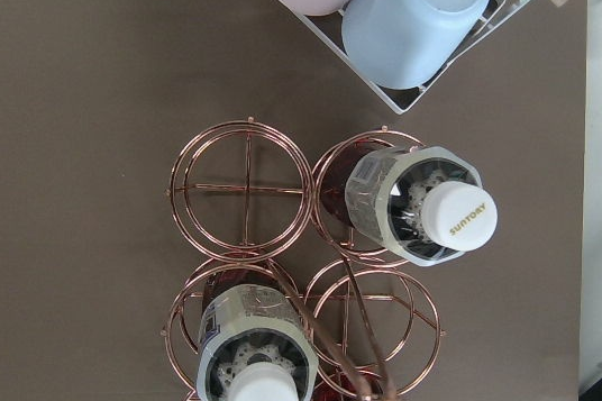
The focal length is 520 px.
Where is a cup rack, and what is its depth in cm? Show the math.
Location: (346, 284)
Edge pixels: (175, 299), (434, 305)
Size in the image = √((434 - 175)² + (305 - 299)²) = 259 px
True size ≈ 22.0 cm
Distance from the camera = focal length × true size / size in the image = 520 × 22.0 / 259 = 44.2 cm
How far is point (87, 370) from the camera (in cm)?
42.8
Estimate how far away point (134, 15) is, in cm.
41.8
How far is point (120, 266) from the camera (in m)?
0.427
